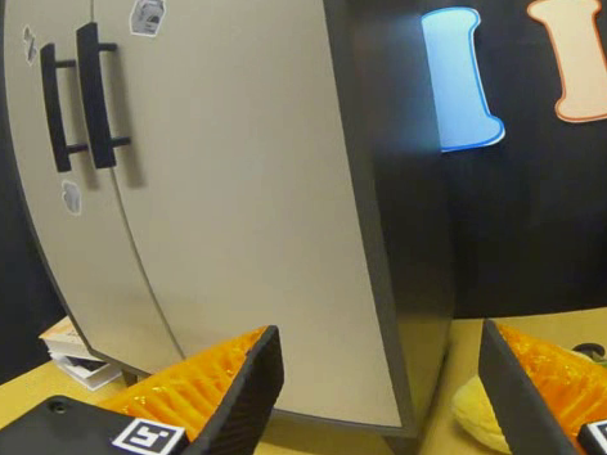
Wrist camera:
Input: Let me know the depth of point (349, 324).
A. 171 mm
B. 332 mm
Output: B
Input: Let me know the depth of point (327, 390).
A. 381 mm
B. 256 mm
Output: A
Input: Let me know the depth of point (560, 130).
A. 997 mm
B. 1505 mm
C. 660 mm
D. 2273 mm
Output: C
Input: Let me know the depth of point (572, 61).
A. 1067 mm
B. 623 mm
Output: B
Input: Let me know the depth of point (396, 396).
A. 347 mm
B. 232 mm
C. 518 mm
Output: A
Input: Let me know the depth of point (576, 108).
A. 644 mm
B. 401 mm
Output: A
